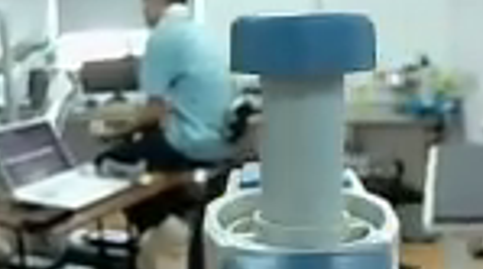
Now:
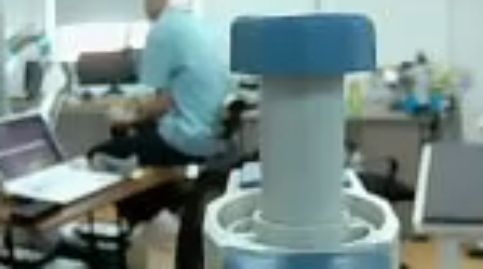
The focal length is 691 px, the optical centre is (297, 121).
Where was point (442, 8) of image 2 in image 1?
[443, 9]
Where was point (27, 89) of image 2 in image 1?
[32, 97]
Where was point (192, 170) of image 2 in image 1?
[200, 174]
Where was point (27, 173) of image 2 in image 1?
[36, 180]
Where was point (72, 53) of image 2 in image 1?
[76, 61]
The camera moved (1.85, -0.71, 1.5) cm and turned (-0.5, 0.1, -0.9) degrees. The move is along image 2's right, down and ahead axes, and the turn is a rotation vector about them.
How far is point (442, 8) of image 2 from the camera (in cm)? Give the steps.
Match in image 1: (443, 9)
Lens distortion: small
With the camera's turn undone = (443, 9) rotated by (0.5, -0.1, 0.9) degrees = (444, 5)
Parallax in y = 5 − 8 = -3 px, too small to triangulate
Depth by eye ≈ 500.3 cm
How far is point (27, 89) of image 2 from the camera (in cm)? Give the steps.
Match in image 1: (32, 97)
Lens distortion: too large to triangulate
Depth by eye ≈ 378.7 cm
